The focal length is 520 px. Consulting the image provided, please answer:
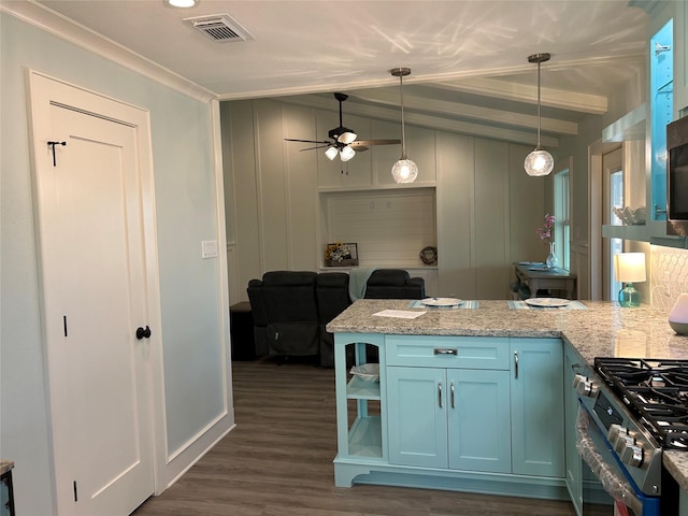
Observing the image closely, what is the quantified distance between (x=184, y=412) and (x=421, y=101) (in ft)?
13.5

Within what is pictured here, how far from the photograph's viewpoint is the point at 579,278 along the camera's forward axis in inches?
187

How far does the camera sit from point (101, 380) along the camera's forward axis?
2480mm

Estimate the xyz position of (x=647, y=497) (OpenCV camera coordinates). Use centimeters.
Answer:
(75, 59, 129)

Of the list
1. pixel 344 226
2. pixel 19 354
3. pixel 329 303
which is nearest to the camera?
pixel 19 354

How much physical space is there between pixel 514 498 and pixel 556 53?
2.39 metres

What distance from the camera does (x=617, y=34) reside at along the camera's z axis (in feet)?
8.50

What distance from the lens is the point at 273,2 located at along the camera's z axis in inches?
83.7

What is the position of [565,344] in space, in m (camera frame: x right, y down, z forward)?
(1.04, 0.40, 2.43)

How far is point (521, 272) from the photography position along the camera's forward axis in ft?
19.6

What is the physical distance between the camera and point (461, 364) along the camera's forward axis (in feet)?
8.64

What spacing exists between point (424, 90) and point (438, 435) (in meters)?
3.78

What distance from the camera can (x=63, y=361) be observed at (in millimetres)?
2230

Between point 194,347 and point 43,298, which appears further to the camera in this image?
point 194,347

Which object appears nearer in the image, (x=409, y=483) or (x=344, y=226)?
(x=409, y=483)

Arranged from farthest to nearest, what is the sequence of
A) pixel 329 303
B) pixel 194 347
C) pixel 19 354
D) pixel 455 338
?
pixel 329 303
pixel 194 347
pixel 455 338
pixel 19 354

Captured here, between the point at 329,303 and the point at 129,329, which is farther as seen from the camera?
the point at 329,303

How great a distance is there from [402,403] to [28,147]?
2079 millimetres

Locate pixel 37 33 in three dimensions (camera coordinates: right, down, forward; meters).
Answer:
(-1.26, -0.92, 2.13)

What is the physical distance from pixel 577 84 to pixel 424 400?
2.60 metres

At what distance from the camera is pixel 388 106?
692 centimetres

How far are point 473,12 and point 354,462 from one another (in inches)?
91.7

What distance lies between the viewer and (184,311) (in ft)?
10.5
